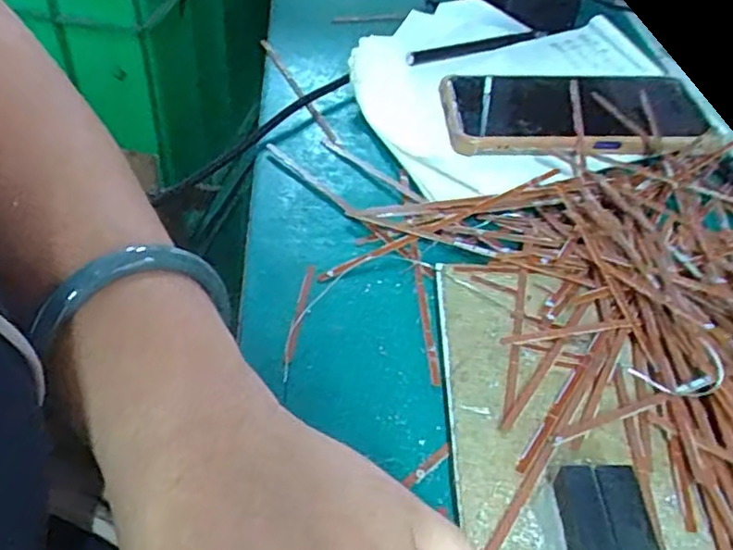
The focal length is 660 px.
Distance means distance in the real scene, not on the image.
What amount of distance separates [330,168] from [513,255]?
127 mm

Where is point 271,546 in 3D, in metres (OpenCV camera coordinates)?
(-0.025, 0.072, 0.176)

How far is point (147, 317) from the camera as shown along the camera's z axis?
22.0 centimetres

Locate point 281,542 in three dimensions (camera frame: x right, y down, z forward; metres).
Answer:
(-0.023, 0.071, 0.177)

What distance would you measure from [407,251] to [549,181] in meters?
0.095

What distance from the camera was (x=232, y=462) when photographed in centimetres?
19.4

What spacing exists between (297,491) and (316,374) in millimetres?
99

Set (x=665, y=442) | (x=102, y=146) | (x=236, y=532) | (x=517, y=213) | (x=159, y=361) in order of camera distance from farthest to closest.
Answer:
(x=517, y=213), (x=102, y=146), (x=665, y=442), (x=159, y=361), (x=236, y=532)

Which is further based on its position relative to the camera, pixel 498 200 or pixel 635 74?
pixel 635 74

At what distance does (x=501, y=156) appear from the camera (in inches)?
15.52

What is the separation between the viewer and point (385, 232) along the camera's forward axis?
0.349 m

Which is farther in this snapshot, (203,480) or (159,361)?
(159,361)

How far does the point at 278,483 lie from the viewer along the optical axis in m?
0.190

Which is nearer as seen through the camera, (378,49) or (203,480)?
(203,480)

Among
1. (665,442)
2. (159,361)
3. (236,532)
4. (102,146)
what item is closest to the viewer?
(236,532)

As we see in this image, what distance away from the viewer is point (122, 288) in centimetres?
22.2

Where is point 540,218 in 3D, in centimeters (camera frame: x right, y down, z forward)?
(9.3, -3.0, 35.5)

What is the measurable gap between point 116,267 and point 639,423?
204 mm

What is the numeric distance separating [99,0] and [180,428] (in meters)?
0.586

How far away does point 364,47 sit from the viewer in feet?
1.530

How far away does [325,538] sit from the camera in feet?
0.584

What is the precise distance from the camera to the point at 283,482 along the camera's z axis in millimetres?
190

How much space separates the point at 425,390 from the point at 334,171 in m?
0.159
